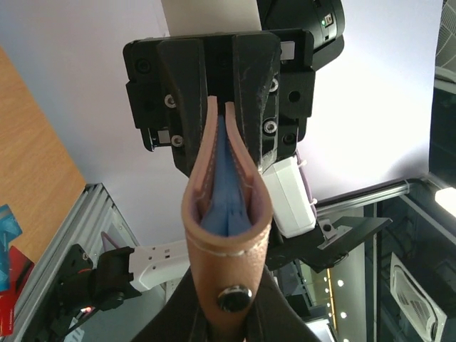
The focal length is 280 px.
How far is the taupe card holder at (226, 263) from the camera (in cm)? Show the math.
Real size: about 1.6 cm
Opposite edges: (182, 213), (269, 228)
Apparent size = sqrt((269 - 182)^2 + (228 - 213)^2) = 88 px
Distance from the camera = focal length * real size / apparent size = 280 * 1.6 / 88 = 5.1 cm
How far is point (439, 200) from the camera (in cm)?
73.3
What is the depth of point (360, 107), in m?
0.710
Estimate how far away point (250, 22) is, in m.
0.145
